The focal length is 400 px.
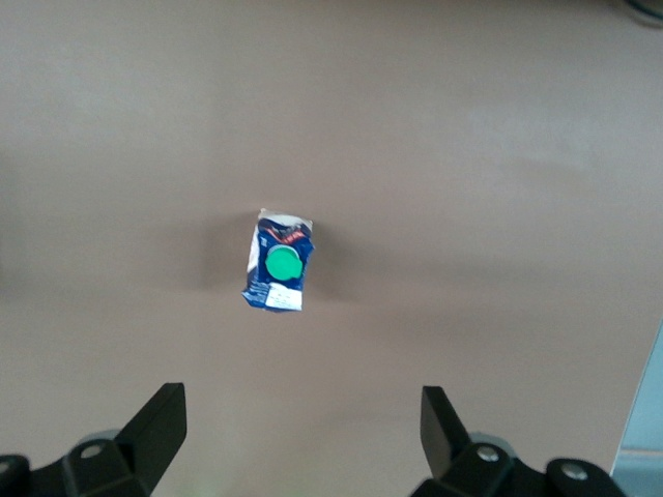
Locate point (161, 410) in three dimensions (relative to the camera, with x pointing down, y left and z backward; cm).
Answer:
(5.3, 5.7, -13.0)

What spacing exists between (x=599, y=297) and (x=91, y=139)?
79.9cm

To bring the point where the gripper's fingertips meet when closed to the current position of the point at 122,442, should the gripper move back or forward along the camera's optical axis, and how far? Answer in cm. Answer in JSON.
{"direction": "back", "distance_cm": 5.0}

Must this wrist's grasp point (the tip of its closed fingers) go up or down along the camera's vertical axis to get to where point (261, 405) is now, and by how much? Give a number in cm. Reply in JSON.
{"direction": "down", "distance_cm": 18.8}

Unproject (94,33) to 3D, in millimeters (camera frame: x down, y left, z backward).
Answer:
(-275, 304, -504)

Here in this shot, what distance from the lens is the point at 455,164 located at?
0.581 metres

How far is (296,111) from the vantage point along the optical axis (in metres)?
0.546

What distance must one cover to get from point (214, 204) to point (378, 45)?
1.025 feet

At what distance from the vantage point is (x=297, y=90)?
54.0cm

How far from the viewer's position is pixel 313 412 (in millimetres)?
648

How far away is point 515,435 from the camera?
0.692m

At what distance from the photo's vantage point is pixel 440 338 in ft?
2.097

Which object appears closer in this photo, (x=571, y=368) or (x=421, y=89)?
(x=421, y=89)

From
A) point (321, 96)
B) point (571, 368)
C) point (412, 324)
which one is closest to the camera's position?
point (321, 96)

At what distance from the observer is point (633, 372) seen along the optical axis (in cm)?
68.6

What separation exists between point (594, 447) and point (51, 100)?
101.9 centimetres

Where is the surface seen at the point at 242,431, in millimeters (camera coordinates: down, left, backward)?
(293, 147, -644)

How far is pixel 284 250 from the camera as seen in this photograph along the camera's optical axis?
392mm

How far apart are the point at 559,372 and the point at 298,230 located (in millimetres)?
534

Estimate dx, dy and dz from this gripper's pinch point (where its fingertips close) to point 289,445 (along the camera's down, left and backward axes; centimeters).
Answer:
(26.3, 6.3, -49.3)

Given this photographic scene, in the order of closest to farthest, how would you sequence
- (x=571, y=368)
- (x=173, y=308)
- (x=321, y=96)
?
(x=321, y=96) → (x=173, y=308) → (x=571, y=368)

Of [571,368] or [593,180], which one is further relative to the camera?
[571,368]

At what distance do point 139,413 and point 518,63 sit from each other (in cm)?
62.3

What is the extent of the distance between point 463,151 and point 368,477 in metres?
0.560

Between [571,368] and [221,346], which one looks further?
[571,368]

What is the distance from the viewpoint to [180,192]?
1.823 feet

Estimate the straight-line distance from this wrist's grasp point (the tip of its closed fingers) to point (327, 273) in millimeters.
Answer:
436
